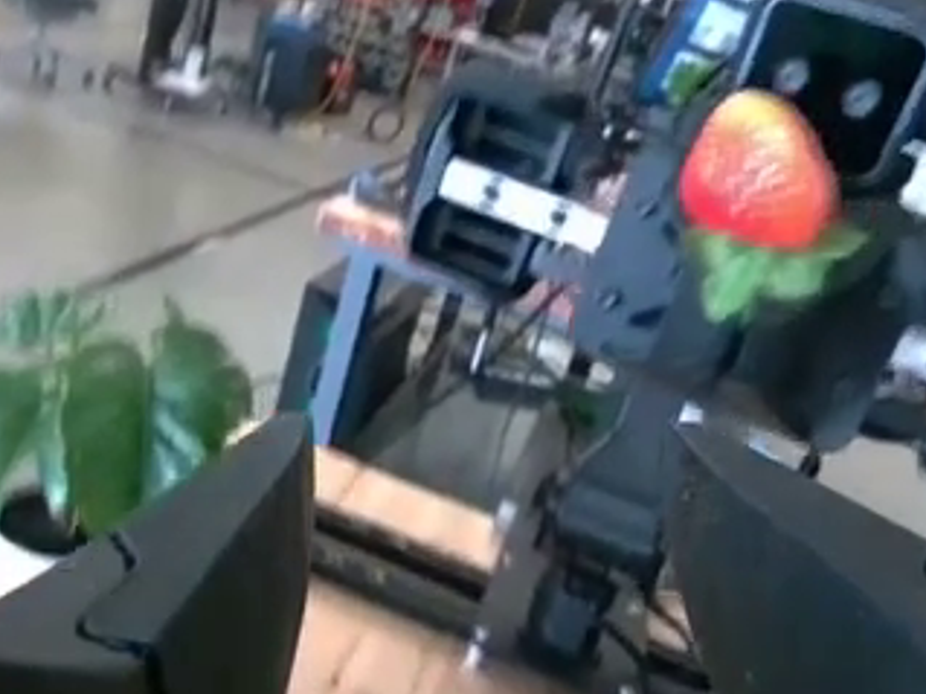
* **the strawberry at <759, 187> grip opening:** 2.3 cm
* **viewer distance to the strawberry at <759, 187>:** 14.6 cm
